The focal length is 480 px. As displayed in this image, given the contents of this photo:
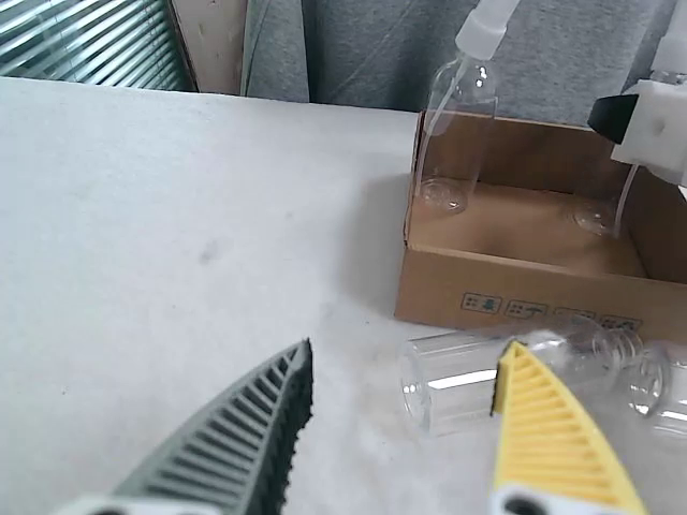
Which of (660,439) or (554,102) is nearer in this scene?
(660,439)

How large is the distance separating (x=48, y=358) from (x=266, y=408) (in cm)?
22.8

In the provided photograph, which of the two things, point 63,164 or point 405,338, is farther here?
point 63,164

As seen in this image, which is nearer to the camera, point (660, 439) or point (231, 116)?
point (660, 439)

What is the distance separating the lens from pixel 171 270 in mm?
319

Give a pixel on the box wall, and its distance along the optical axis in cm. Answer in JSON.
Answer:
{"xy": [537, 290], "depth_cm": 25.4}

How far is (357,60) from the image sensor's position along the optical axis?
520 mm

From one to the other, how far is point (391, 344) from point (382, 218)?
0.112 m

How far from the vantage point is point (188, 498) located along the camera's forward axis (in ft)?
0.253

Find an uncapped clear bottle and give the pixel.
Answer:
[472, 376]

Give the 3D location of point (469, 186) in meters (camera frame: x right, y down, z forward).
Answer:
(0.096, -0.056, 0.374)

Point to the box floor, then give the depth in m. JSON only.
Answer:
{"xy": [521, 223], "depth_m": 0.378}

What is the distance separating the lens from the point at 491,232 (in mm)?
370

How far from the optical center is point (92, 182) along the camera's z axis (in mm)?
391

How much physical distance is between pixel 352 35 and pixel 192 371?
1.274ft

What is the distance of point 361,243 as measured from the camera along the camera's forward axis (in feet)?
1.118

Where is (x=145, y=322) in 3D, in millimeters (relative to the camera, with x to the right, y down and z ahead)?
(-119, 38, 288)

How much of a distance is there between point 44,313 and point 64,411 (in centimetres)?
7.7

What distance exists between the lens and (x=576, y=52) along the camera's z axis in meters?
0.438

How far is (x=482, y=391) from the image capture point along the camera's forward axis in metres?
0.247
